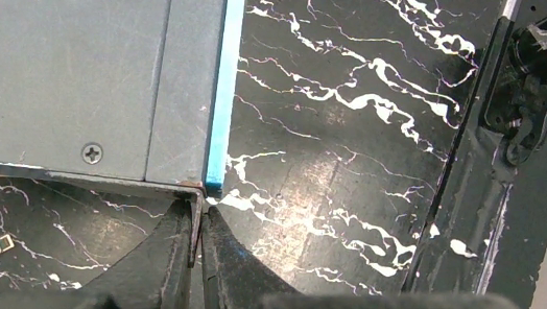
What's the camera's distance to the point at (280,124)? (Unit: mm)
About 459 millimetres
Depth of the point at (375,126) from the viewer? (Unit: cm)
About 48.3 centimetres
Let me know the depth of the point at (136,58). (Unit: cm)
About 11.5 centimetres
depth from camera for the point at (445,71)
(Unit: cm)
About 51.4 centimetres
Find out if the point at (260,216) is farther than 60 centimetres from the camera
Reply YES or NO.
NO
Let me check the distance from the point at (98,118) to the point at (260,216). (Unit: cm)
About 33.5 centimetres
